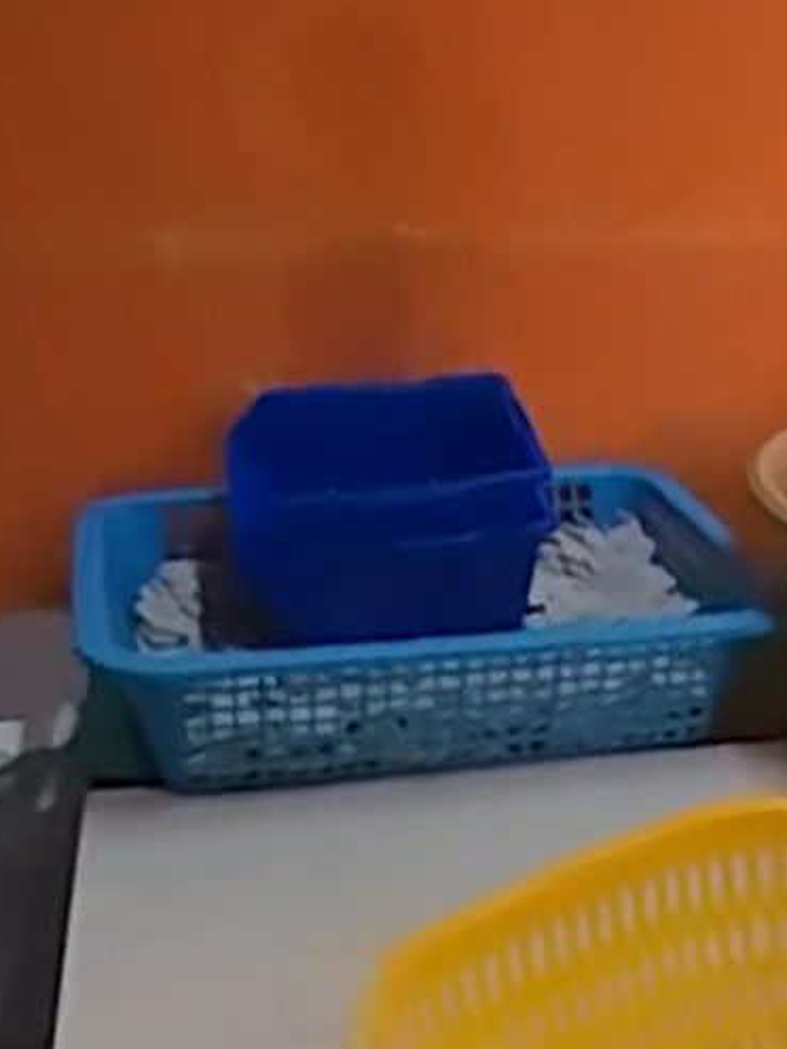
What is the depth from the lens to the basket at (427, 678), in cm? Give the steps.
Edges: (72, 643), (764, 595)
Real size across the line of sight ≈ 30.5 cm
Apparent size = sqrt((764 - 72)^2 + (643 - 595)^2) = 694 px
Focal length ≈ 1700 px
Depth = focal length * real size / apparent size = 1700 * 30.5 / 694 = 74.7 cm
